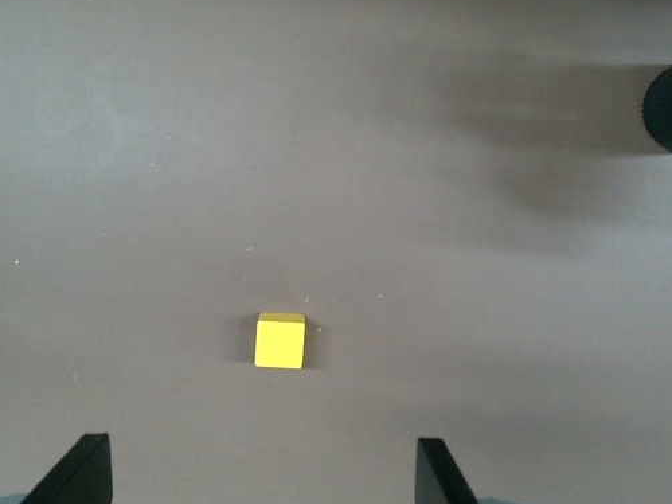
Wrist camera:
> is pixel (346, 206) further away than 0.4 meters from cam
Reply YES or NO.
YES
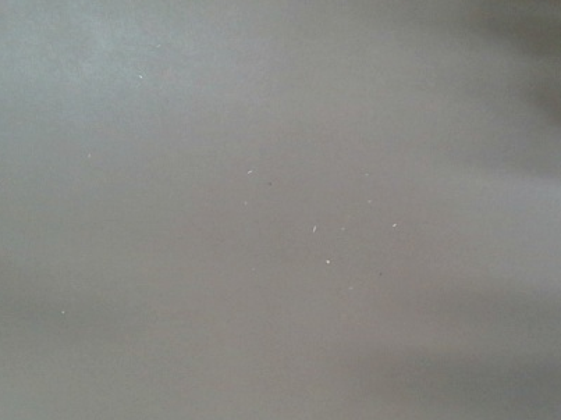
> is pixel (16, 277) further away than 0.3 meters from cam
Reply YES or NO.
YES
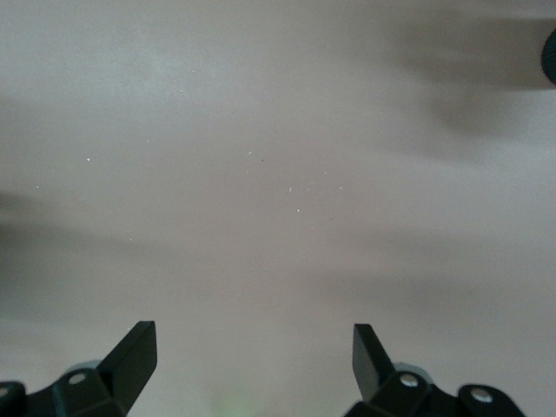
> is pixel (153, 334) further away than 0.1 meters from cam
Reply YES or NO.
YES
